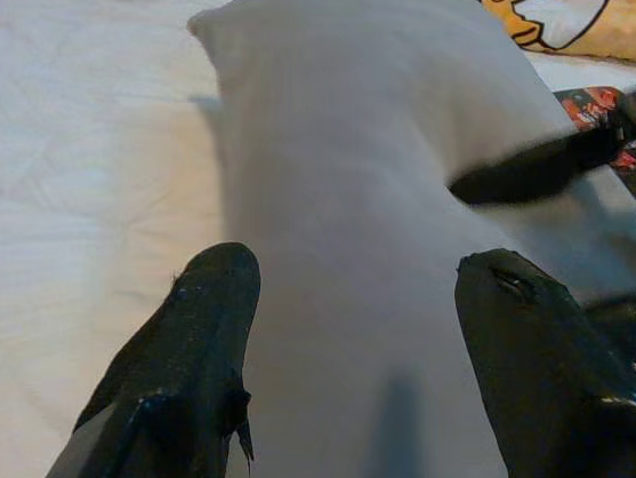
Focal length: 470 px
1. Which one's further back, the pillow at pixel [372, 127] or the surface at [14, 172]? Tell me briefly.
The surface at [14, 172].
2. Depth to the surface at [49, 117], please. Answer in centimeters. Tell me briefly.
Roughly 41.8 cm from the viewpoint.
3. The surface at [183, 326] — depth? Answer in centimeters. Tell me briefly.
Maybe 6.9 cm.
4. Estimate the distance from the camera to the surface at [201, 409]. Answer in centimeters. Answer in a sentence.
Its depth is about 6.4 cm.
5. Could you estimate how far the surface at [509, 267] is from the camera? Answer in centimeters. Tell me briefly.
Roughly 8.6 cm from the viewpoint.
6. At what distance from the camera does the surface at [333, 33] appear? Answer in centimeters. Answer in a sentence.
The depth is 26.6 cm.
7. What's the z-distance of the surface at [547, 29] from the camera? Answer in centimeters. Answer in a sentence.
It's about 59.8 cm away.
